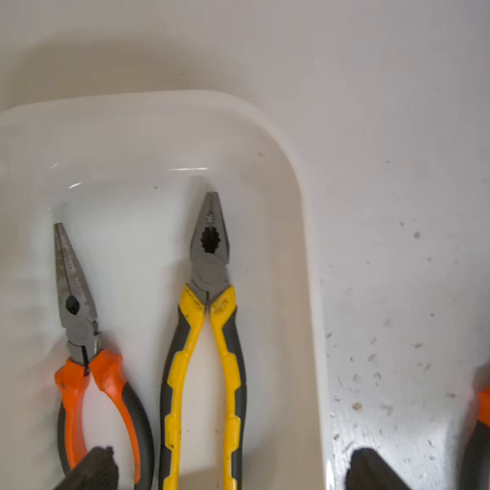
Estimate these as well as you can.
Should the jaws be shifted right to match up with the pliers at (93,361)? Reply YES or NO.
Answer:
NO
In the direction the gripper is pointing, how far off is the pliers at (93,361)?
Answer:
9.3 cm.
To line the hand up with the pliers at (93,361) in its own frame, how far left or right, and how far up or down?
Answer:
Left: 8.3 cm, down: 4.4 cm.
